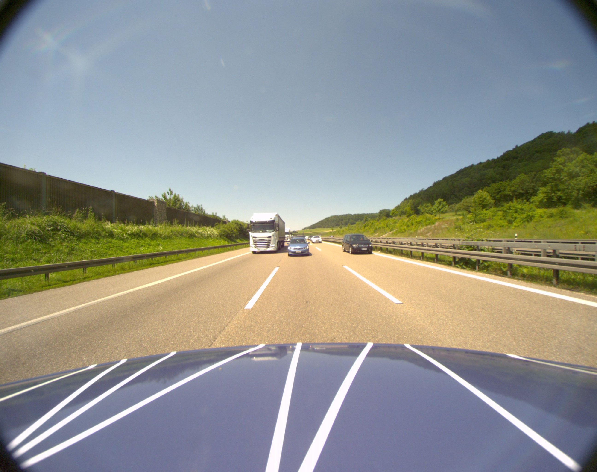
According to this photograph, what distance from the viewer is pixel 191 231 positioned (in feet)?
86.9

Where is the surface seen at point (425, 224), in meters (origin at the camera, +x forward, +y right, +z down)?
(58.71, 35.18, -4.00)

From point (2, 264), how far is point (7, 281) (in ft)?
13.5

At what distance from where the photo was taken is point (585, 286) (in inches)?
221

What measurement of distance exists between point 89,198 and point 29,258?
8176 mm

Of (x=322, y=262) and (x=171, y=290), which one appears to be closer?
(x=171, y=290)

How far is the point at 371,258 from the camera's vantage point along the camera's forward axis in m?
14.5

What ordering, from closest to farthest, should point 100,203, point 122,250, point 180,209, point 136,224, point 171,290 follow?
point 171,290 → point 122,250 → point 100,203 → point 136,224 → point 180,209

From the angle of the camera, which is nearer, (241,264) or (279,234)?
(241,264)

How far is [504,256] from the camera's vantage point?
339 inches

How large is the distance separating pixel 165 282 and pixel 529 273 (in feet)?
44.0

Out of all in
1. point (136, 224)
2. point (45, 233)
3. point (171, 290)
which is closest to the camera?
point (171, 290)

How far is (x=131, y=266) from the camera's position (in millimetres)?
11127

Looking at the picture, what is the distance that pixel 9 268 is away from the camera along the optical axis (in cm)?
848

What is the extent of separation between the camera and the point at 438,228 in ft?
164

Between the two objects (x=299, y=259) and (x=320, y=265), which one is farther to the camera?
(x=299, y=259)

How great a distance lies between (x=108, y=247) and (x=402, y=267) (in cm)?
1791

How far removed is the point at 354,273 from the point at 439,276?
10.2ft

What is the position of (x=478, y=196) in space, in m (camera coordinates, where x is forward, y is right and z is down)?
(43.68, 37.25, -8.75)

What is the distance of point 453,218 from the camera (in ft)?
172

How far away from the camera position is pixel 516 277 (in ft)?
24.2

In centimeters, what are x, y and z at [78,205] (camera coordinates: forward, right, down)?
(1504, -1585, -232)

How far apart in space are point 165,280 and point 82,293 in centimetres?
242
